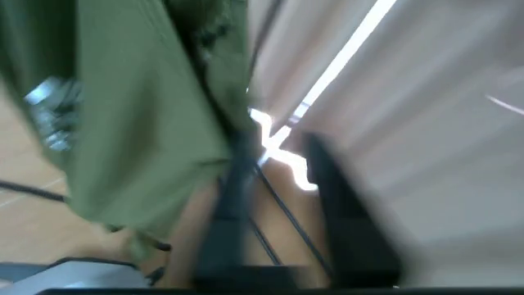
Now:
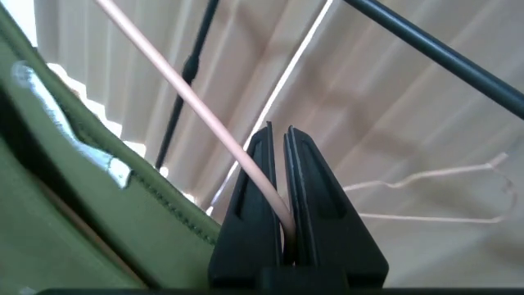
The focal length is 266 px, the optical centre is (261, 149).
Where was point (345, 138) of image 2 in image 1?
[497, 47]
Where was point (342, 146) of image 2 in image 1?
[486, 59]
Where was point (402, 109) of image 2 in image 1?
out of view
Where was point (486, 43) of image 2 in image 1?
out of view
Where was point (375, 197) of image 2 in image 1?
[512, 132]
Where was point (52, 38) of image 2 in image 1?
out of view
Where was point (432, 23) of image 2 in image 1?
out of view
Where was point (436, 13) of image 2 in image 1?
out of view
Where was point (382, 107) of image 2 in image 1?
out of view
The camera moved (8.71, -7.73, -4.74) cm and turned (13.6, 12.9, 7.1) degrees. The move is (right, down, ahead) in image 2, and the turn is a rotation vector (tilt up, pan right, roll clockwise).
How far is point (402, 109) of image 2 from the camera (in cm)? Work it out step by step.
Match in image 1: out of view, so can't triangulate
Depth by eye ≈ 56.4 cm
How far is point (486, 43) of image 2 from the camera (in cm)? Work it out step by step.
Match in image 1: out of view, so can't triangulate
Depth by eye ≈ 44.6 cm
